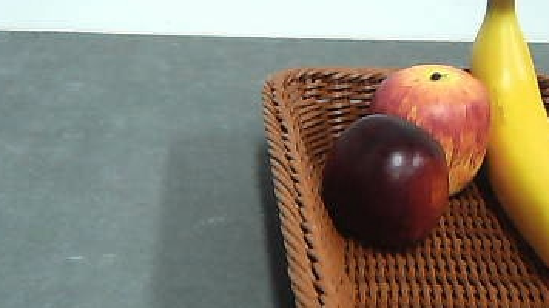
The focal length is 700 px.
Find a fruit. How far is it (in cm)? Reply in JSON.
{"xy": [437, 97], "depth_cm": 37.2}
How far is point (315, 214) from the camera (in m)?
0.30
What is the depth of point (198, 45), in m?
0.67
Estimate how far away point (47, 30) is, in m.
0.68
